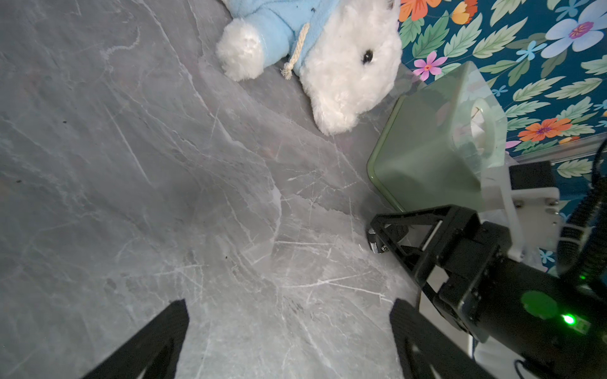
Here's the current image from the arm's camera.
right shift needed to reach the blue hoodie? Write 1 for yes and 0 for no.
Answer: 0
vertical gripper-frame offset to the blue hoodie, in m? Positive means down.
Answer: -0.134
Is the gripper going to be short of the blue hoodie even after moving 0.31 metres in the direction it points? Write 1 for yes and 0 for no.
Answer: 0
